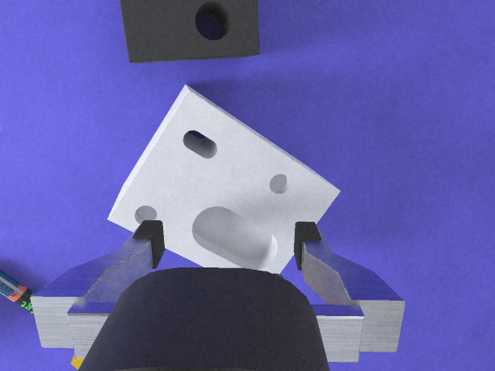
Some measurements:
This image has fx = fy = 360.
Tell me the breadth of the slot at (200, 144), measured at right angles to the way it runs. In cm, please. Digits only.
1

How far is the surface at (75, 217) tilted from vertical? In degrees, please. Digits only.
90

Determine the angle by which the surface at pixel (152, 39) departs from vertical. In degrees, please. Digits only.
90

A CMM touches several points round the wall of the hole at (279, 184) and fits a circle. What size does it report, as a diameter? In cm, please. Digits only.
1

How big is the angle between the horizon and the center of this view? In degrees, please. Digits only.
69

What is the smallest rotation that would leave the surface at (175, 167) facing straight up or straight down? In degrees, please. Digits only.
0

